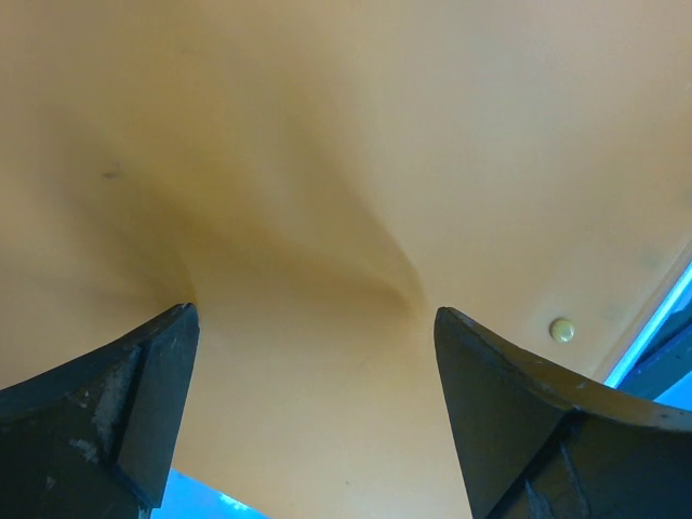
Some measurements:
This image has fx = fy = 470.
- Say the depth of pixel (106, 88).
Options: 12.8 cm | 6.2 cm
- 12.8 cm
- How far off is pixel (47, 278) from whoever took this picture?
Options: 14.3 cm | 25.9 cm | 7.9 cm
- 14.3 cm
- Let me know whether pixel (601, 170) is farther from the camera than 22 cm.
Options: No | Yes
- No
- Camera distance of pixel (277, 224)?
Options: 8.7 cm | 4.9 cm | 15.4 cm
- 15.4 cm
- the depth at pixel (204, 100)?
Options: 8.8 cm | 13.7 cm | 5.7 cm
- 13.7 cm
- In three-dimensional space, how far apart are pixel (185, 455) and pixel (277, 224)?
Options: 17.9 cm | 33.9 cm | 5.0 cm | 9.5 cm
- 9.5 cm
